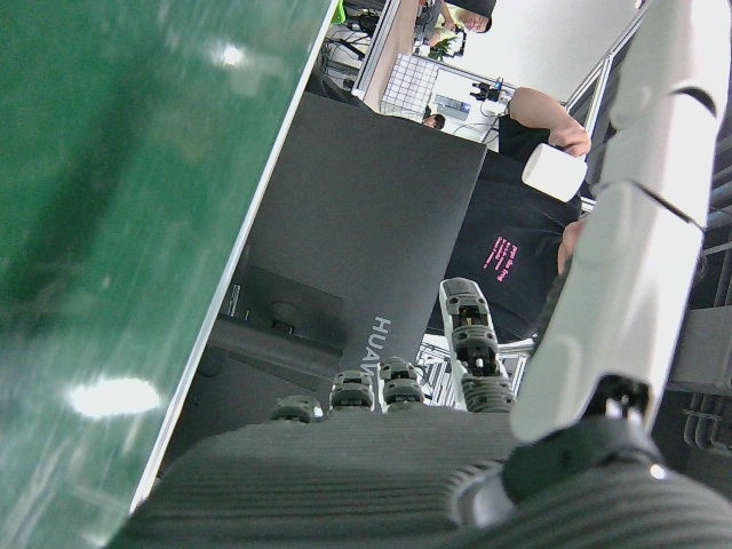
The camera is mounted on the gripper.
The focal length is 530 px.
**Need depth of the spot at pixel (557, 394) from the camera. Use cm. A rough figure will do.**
Depth: 7 centimeters.

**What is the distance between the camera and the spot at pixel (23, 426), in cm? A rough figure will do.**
It's roughly 12 centimeters from the lens.

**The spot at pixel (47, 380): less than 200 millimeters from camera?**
yep

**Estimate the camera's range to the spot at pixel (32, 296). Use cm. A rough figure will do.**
Around 11 centimeters.

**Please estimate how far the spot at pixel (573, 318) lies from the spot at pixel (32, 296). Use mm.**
Straight line: 103 millimeters.

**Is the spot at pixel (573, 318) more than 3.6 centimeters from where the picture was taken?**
yep

